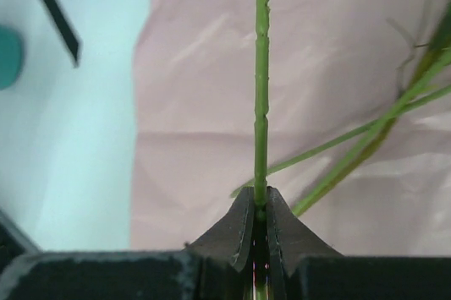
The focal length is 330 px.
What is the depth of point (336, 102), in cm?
26.4
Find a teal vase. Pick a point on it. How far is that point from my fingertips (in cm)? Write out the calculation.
Where the fingertips would meet: at (260, 193), depth ~ 14.9 cm
Teal vase: at (4, 41), depth ~ 46.4 cm
Ahead = object depth - fingertip depth = 46.4 - 14.9 = 31.5 cm
Right of the fingertips ~ -36.6 cm
Down from the fingertips ~ -17.9 cm
Distance = sqrt(ahead**2 + right**2 + down**2) = sqrt(31.5**2 + (-36.6)**2 + (-17.9)**2) = 51.5 cm
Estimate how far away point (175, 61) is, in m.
0.339
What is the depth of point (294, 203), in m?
0.279
